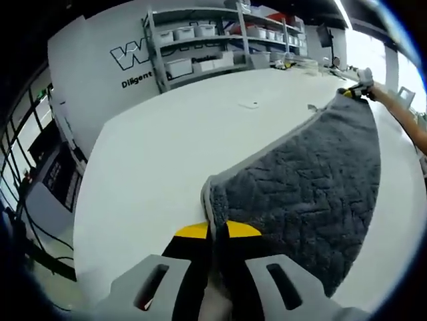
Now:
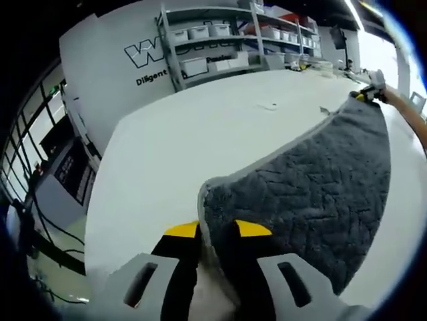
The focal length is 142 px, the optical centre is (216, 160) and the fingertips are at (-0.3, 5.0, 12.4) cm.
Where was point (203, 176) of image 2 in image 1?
[194, 176]
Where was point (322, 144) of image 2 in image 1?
[310, 140]
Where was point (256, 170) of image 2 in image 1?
[246, 168]
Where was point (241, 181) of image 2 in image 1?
[232, 180]
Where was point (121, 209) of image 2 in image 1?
[109, 212]
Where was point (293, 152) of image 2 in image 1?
[282, 148]
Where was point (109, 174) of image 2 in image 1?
[97, 177]
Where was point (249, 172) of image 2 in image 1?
[239, 170]
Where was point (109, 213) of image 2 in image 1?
[97, 216]
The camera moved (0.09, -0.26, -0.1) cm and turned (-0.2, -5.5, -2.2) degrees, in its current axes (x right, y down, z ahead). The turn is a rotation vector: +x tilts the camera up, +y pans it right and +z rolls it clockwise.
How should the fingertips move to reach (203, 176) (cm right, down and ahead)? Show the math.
In image 1: (194, 176)
Lens distortion: small
With the camera's turn undone = (194, 176) rotated by (0.2, 5.5, 2.2) degrees = (207, 175)
Parallax in x = 207 - 203 = 4 px, too small to triangulate
Depth ≈ 18.4 cm
Right of the camera = (x - centre x) * depth / focal length = (203 - 216) * 18.4 / 142 = -1.7 cm
Down from the camera = (y - centre y) * depth / focal length = (176 - 160) * 18.4 / 142 = 2.1 cm
From the fingertips = (right, down, depth) - fingertips = (-1.7, 2.1, 18.4) - (-0.3, 5.0, 12.4) = (-1.4, -2.9, 6.0) cm
Would the fingertips close on that exact spot? no
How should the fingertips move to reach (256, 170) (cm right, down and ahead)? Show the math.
In image 1: (246, 168)
Lens distortion: small
With the camera's turn undone = (246, 168) rotated by (0.2, 5.5, 2.2) degrees = (260, 169)
Parallax in x = 260 - 256 = 4 px, too small to triangulate
Depth ≈ 16.2 cm
Right of the camera = (x - centre x) * depth / focal length = (256 - 216) * 16.2 / 142 = 4.6 cm
Down from the camera = (y - centre y) * depth / focal length = (170 - 160) * 16.2 / 142 = 1.1 cm
From the fingertips = (right, down, depth) - fingertips = (4.6, 1.1, 16.2) - (-0.3, 5.0, 12.4) = (4.9, -3.9, 3.8) cm
Would the fingertips close on that exact spot? no
